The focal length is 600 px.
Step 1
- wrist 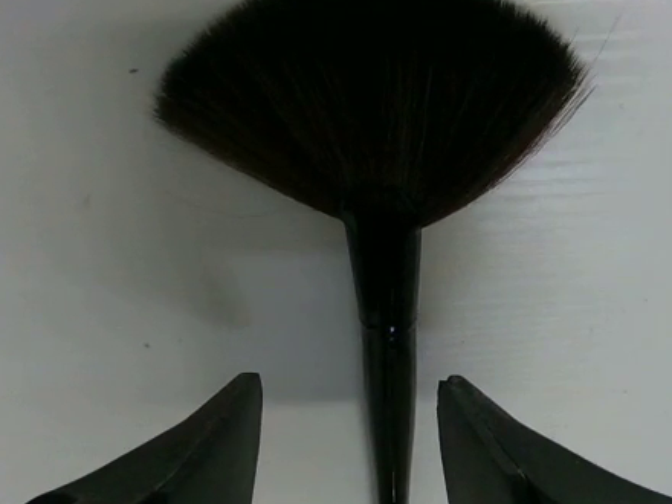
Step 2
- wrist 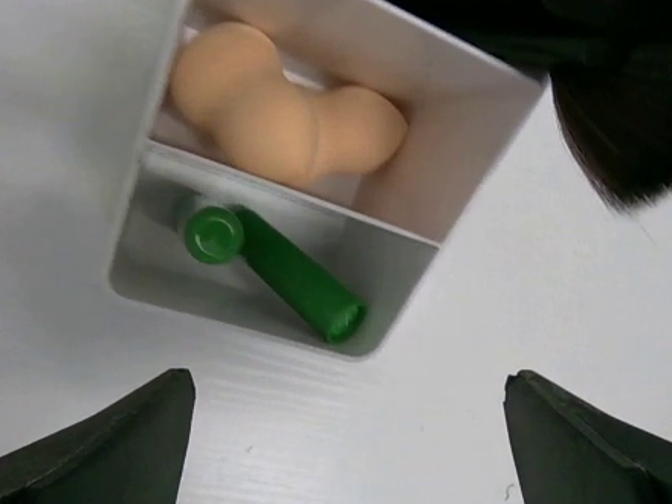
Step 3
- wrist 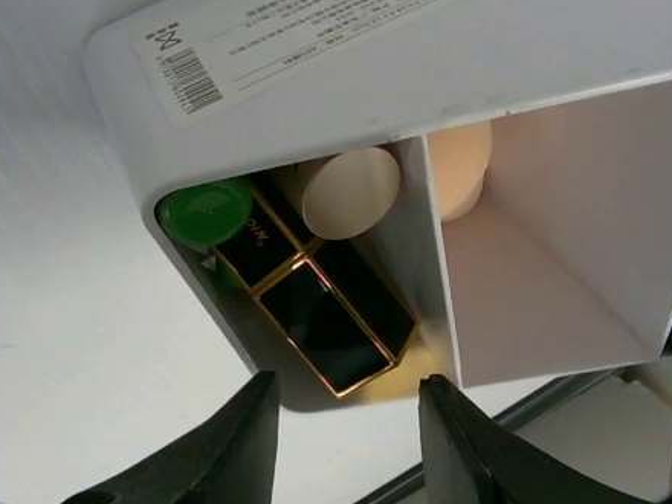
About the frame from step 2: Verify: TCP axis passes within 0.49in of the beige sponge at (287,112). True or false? false
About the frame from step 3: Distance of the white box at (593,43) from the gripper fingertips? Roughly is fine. Looks like 4in.
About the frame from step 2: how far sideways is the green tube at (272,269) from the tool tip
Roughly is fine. 1in left or so.
